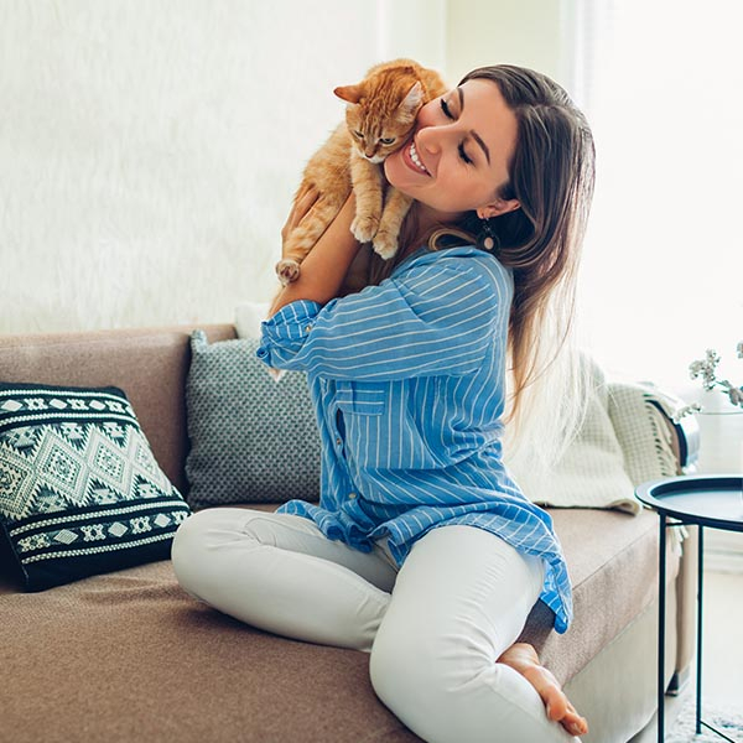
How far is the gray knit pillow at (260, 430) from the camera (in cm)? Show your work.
Endpoints: (252, 339), (252, 505)
Actual span ≈ 36.8 cm
Span in pixels = 505 - 339 = 166 px
Focal length ≈ 950 px
Depth = focal length * actual span / span in pixels = 950 * 36.8 / 166 = 210.6 cm
